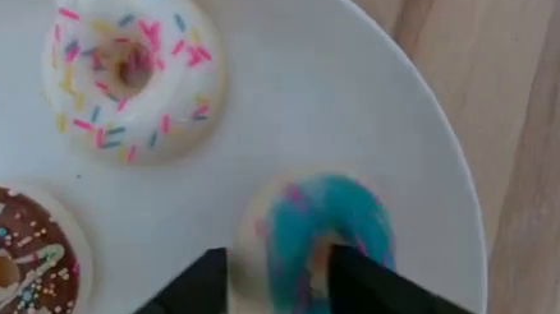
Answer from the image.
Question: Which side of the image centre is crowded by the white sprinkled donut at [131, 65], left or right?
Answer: left

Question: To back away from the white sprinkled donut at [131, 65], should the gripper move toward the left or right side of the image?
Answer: right

